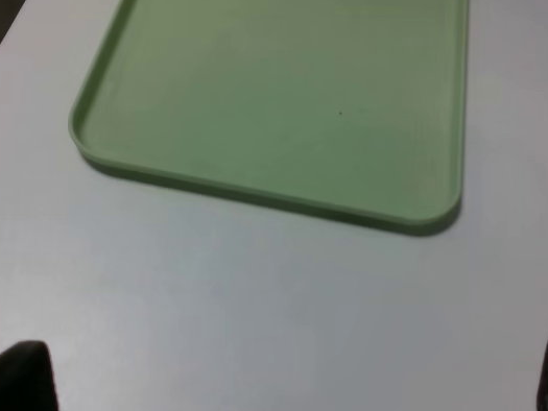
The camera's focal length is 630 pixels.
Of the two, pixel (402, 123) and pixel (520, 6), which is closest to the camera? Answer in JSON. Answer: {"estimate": "pixel (402, 123)"}
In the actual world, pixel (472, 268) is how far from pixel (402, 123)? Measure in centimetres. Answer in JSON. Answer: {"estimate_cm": 11.9}
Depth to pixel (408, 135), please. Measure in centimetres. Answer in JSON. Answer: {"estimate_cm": 45.6}
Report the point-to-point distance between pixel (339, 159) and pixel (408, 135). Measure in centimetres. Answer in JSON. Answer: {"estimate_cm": 5.6}
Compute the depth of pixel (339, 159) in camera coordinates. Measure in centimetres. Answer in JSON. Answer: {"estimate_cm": 43.9}
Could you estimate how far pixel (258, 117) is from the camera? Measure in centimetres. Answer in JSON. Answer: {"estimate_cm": 45.3}
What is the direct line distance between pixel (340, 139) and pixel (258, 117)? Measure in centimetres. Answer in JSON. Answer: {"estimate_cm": 6.1}
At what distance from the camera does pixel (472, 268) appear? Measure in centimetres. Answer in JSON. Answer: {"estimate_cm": 40.4}
